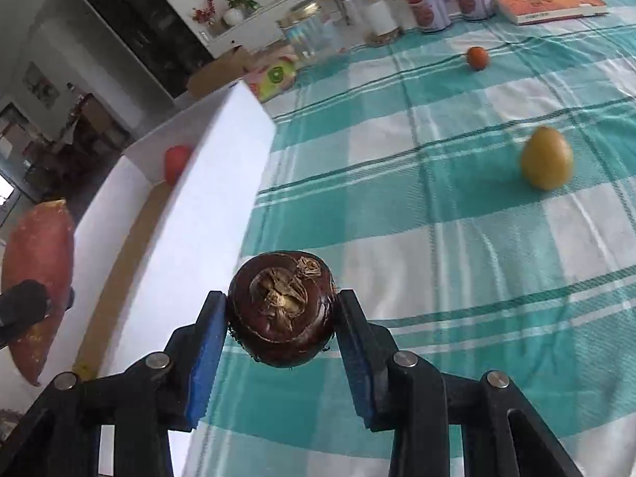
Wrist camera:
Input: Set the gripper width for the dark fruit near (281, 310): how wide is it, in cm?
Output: Just about 3.7 cm.
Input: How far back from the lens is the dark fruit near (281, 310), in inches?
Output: Somewhere near 4.1 in.
